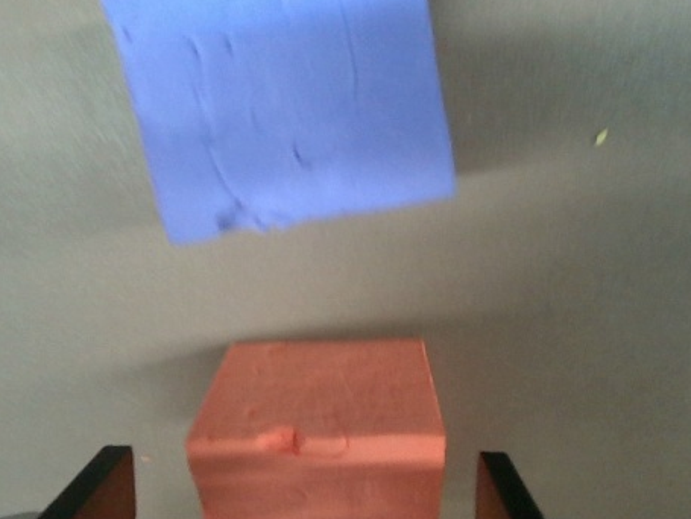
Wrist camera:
### What's the depth to point (23,439)? Report lengths in mm.
204

### What distance is point (199,135) from the camera at? Report lengths in mm.
114

### distance camera the purple-blue cube at (277,67)
Report lengths in mm.
111

### Need depth of the orange block at (316,408) from the camera. Report lengths in mm.
149

### How far from the purple-blue cube at (277,67) is the orange block at (316,408)? Report lengths in mm.
84

